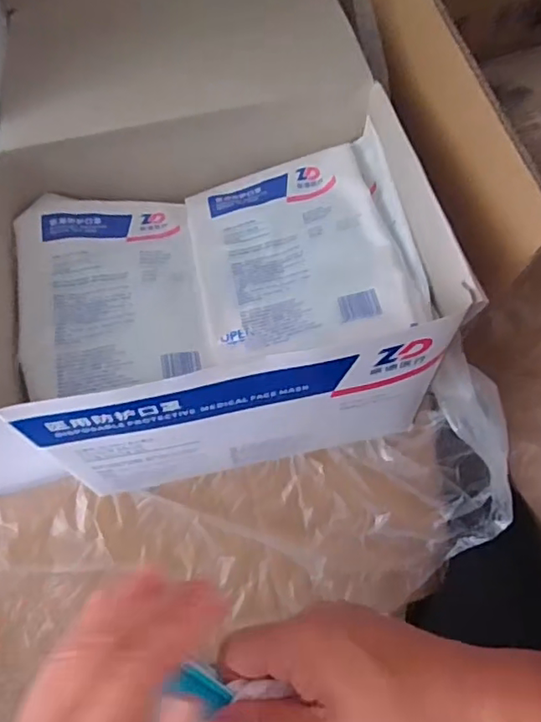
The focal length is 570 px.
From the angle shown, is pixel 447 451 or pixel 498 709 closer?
pixel 498 709

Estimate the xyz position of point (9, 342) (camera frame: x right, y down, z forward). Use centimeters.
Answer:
(-16.0, -1.1, 35.0)

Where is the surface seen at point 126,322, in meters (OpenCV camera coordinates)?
(-0.094, -0.025, 0.371)

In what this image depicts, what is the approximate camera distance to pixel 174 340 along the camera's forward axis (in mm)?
366

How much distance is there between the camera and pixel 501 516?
49.6 centimetres

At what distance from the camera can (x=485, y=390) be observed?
0.46 metres

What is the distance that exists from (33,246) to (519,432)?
48.0 cm

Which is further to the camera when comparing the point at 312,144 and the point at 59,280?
the point at 312,144

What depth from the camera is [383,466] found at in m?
0.47

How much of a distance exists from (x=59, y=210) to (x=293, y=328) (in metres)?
0.19

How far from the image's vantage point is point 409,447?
19.19 inches

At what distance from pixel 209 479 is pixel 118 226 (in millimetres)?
211

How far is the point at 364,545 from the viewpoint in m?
0.49

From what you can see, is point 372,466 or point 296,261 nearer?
point 296,261

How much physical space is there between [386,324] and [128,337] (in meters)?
0.16

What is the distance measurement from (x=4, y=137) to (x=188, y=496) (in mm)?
297

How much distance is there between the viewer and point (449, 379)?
0.42m

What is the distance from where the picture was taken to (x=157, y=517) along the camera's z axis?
0.47 metres

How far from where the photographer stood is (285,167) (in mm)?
425

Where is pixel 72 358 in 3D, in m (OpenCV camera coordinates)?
(-0.124, -0.001, 0.357)

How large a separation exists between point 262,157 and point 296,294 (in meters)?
0.13

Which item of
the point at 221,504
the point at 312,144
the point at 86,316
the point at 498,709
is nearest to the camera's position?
the point at 498,709

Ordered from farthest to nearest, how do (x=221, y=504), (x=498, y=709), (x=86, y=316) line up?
(x=221, y=504) → (x=86, y=316) → (x=498, y=709)
